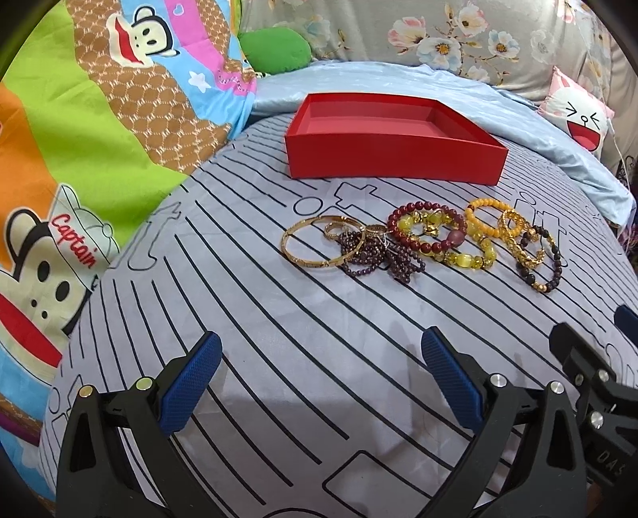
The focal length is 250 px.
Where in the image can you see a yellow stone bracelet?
(475,255)

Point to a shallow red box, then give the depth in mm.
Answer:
[395, 157], 219 mm

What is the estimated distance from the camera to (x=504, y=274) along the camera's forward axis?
150mm

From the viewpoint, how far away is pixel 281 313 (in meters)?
0.14

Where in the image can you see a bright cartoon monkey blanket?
[80,159]

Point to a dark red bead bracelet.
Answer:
(427, 231)

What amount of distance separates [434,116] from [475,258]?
351 mm

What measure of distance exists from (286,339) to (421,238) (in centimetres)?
12.5

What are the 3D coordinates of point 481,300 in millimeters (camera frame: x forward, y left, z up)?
(138, -110, -28)

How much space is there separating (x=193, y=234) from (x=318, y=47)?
118.1cm

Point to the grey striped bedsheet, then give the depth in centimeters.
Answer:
(279,319), 14.2 centimeters

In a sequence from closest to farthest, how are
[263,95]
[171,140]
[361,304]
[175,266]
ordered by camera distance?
[361,304] < [175,266] < [171,140] < [263,95]

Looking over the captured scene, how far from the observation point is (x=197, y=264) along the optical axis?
0.571 feet

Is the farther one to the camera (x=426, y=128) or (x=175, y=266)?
(x=426, y=128)

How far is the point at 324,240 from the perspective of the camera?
7.25 inches

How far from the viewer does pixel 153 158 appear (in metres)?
0.29

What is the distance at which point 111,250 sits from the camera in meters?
0.22

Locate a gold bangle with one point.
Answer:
(315, 245)

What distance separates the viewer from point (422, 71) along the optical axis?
29.54 inches

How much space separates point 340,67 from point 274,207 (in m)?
0.95

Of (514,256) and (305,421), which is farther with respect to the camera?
(514,256)

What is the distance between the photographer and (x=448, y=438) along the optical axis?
0.09 metres

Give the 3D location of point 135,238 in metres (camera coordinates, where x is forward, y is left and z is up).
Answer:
(0.202, 0.189, 0.021)
